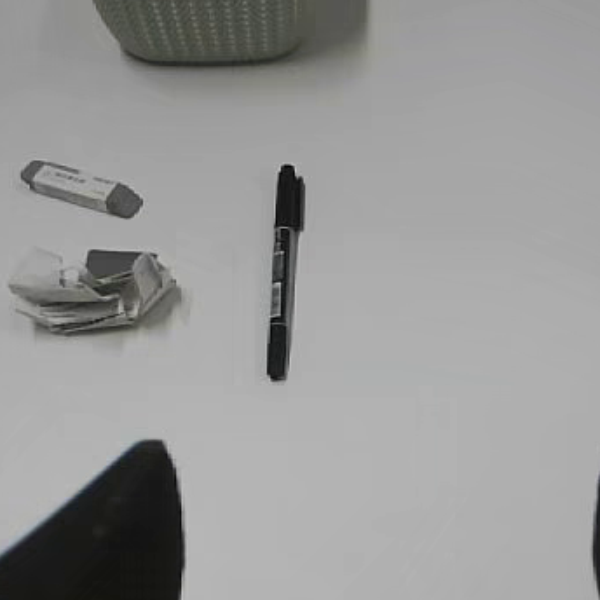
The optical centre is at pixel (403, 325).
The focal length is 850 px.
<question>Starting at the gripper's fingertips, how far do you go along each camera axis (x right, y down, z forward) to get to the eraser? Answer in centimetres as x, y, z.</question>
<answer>(-17.6, -10.0, 33.5)</answer>
